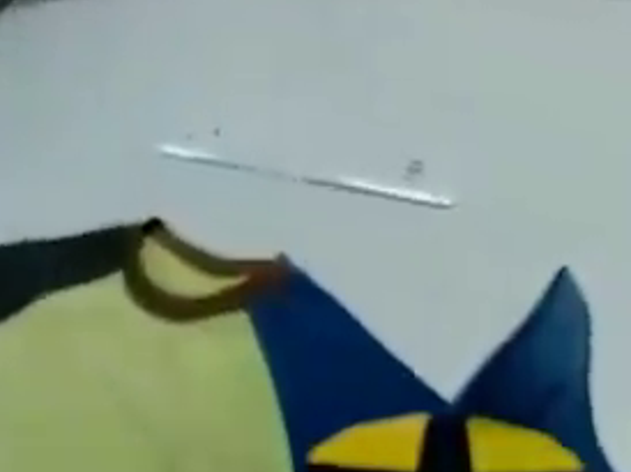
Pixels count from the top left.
### How far does the camera sit from the thin pale strip @ [312, 180]? Give it in centimeters. Use a full sentence.
The camera is separated from the thin pale strip @ [312, 180] by 38.7cm.

### Order pixel [314, 376] and pixel [371, 169] by distance to the camera: which is closest? Use a full sentence.
Of pixel [314, 376] and pixel [371, 169], the one in front from the camera's view is pixel [314, 376].

### Estimate, in the real 3D scene, the distance from pixel [141, 410] to the thin pale strip @ [312, 180]. Give it in centimeters. Use a full sentence.
A straight line from pixel [141, 410] to the thin pale strip @ [312, 180] would be 22.2cm long.

